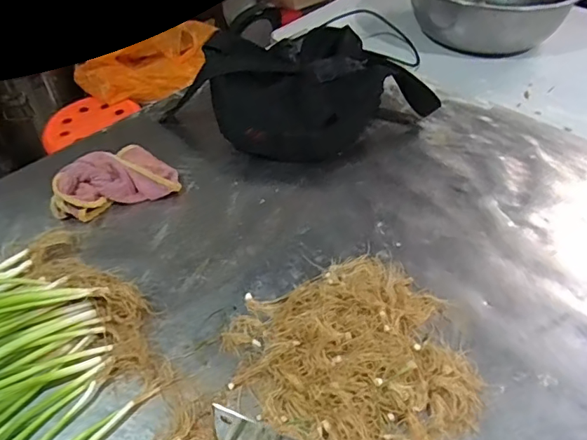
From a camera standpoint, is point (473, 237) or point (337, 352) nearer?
point (337, 352)

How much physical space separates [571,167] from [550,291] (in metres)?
0.21

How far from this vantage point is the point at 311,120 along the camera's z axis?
63.9 cm

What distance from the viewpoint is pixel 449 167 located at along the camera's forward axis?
653 mm

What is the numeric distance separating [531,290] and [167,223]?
0.42m

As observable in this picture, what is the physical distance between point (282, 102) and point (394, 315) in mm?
310

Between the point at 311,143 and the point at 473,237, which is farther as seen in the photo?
the point at 311,143

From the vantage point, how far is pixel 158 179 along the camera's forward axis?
0.61 meters

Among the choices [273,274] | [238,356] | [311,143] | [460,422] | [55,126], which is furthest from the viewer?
[55,126]

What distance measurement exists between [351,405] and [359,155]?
34.9 cm

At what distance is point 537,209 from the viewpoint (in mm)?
607

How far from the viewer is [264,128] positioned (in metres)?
0.65

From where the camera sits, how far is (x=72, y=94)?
1275mm

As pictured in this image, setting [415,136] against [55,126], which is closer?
[415,136]

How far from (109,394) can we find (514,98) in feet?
2.48

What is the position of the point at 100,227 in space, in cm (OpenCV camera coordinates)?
(-23.0, 0.9, 58.2)

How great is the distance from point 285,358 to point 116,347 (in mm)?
166

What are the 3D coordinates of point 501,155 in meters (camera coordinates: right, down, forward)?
(0.283, -0.088, 0.666)

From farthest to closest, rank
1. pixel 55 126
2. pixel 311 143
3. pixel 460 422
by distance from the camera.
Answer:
pixel 55 126 > pixel 311 143 > pixel 460 422

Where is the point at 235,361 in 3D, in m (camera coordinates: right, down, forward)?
(-0.056, 0.138, 0.476)

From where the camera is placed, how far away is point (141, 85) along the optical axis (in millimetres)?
1159

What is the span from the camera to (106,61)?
114.5 cm

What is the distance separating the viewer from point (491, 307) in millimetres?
515
